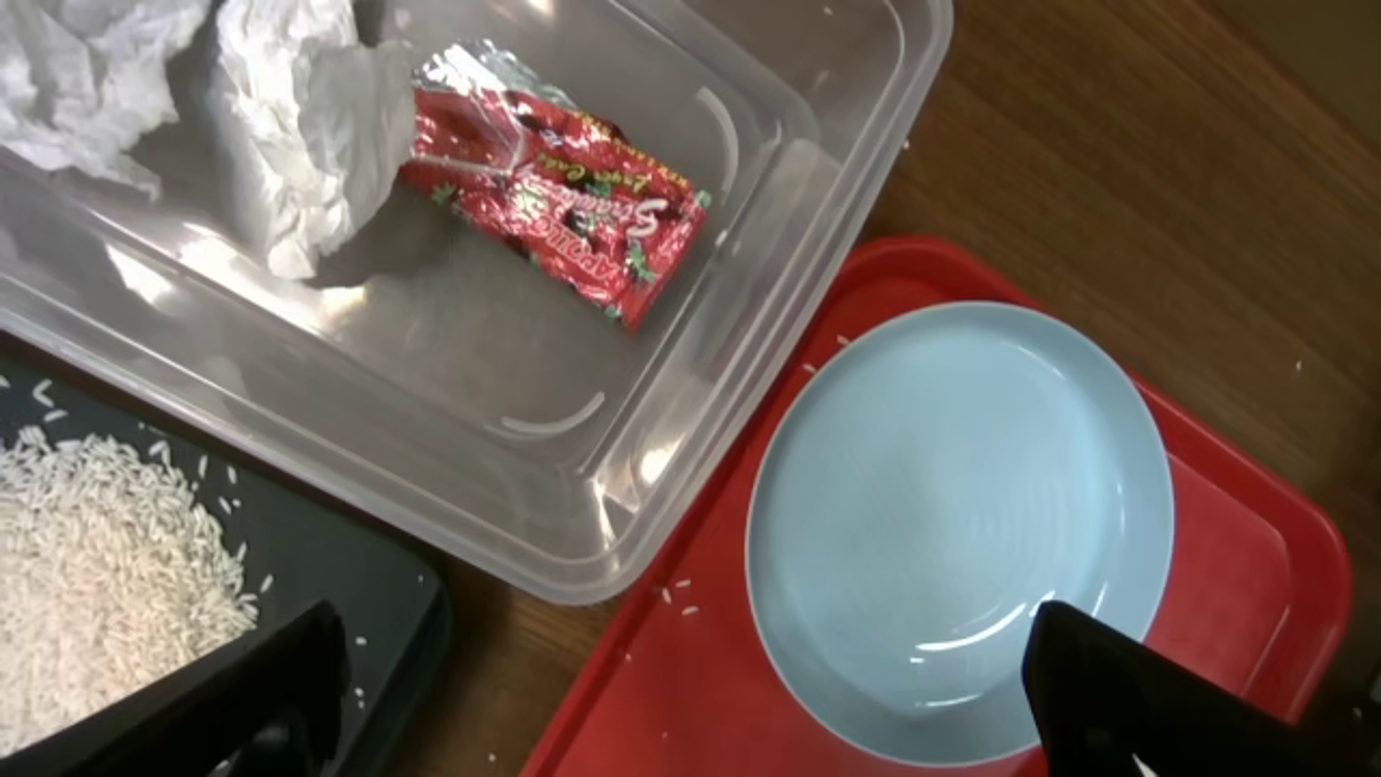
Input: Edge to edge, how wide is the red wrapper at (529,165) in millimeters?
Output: approx. 50 mm
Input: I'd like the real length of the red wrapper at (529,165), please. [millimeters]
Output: approx. 99 mm
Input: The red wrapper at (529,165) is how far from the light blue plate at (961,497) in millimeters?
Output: approx. 215 mm
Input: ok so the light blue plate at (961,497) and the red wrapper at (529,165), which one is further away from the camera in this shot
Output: the light blue plate
